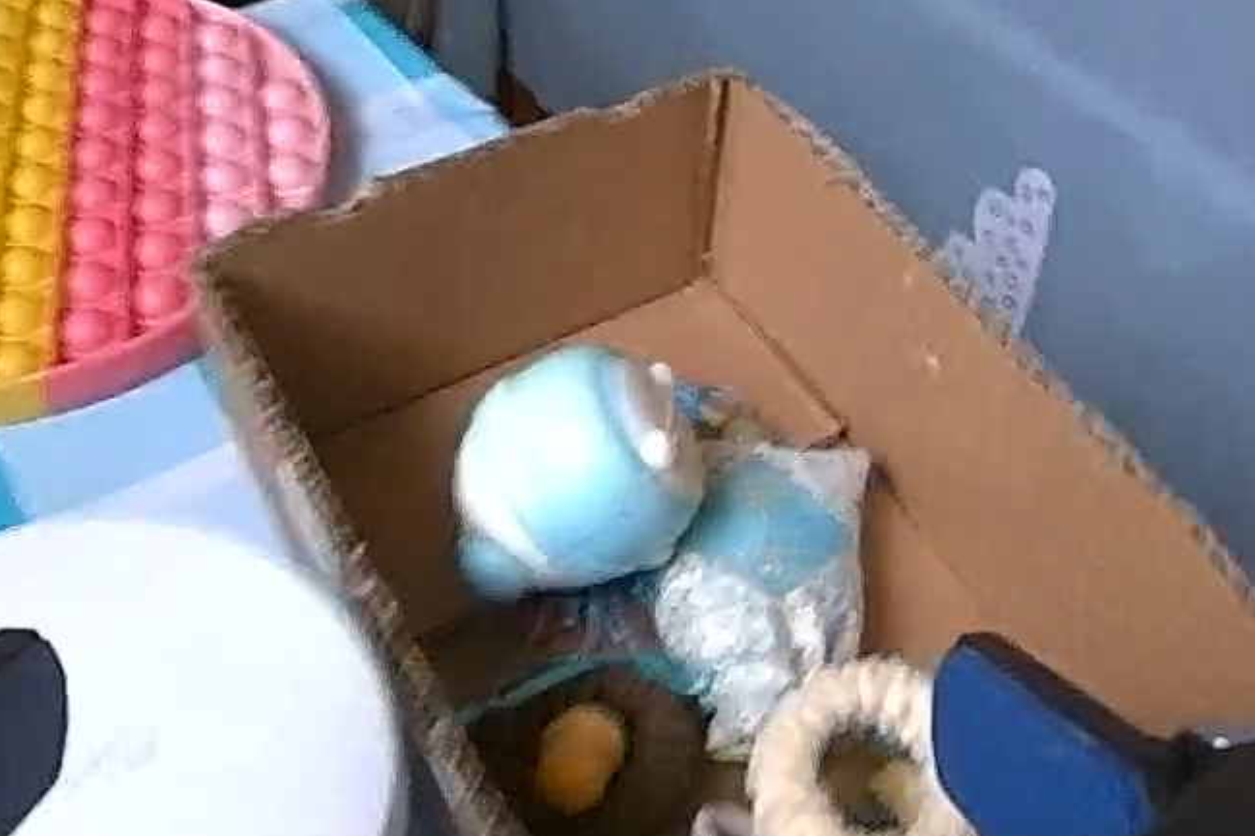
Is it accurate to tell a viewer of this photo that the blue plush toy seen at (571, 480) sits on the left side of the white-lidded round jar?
no
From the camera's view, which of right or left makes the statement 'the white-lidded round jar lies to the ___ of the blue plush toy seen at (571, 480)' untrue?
right
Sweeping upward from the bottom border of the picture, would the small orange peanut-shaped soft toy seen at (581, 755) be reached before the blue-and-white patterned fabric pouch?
yes
